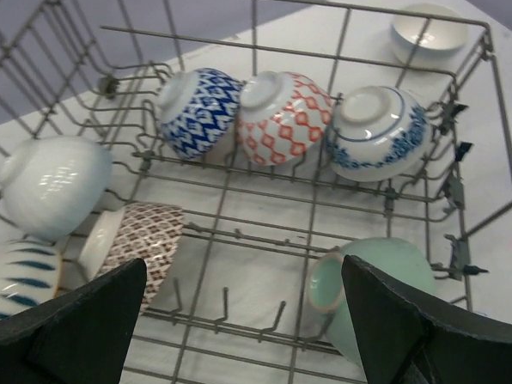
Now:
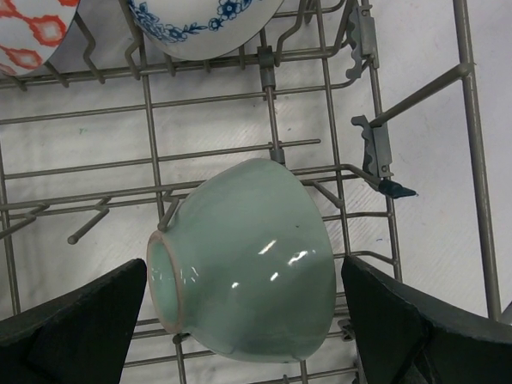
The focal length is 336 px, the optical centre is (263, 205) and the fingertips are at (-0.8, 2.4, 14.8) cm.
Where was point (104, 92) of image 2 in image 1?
[288, 188]
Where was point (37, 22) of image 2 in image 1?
[295, 144]
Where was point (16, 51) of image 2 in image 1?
[277, 153]
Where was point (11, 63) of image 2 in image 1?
[268, 158]
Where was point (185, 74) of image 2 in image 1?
[340, 190]
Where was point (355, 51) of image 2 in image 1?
[449, 199]
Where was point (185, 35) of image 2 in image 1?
[359, 166]
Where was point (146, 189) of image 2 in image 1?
[302, 245]
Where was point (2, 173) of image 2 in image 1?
[218, 214]
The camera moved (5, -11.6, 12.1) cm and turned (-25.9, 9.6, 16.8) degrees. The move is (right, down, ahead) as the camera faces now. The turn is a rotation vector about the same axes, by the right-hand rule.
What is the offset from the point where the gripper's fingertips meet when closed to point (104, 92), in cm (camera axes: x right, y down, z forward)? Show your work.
Same point in image 1: (288, 188)
Lens distortion: small
With the camera's turn undone = (288, 188) rotated by (25.9, -9.6, -16.8) degrees = (199, 23)
Disparity in x = 199 - 104 = 95 px
Pixels from centre = 199 - 263 = -64 px
Depth = (focal length · move right - pixels from centre · move ahead) / disparity = (336 · 5 - (-64) · 12.1) / 95 = (1680 - (-774.4)) / 95 = 2454.4 / 95 = 25.8 cm
Right of the camera ≈ -12.3 cm
Down from the camera ≈ -8.8 cm
From the fingertips = (right, down, depth) - fingertips = (-12.3, -8.8, 25.8) - (-0.8, 2.4, 14.8) = (-11.5, -11.2, 11.0) cm
Would closing now pinch that exact spot? no
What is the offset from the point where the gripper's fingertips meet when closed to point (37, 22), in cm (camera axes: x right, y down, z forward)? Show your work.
Same point in image 1: (295, 144)
Lens distortion: small
With the camera's turn undone = (295, 144) rotated by (25.9, -9.6, -16.8) degrees = (190, -39)
Disparity in x = 190 - 37 = 153 px
Pixels from centre = 190 - 263 = -73 px
Depth = (focal length · move right - pixels from centre · move ahead) / disparity = (336 · 5 - (-73) · 12.1) / 153 = (1680 - (-883.3)) / 153 = 2563.3 / 153 = 16.8 cm
Right of the camera ≈ -11.5 cm
Down from the camera ≈ -9.3 cm
From the fingertips = (right, down, depth) - fingertips = (-11.5, -9.3, 16.8) - (-0.8, 2.4, 14.8) = (-10.7, -11.7, 2.0) cm
Would closing now pinch that exact spot? no
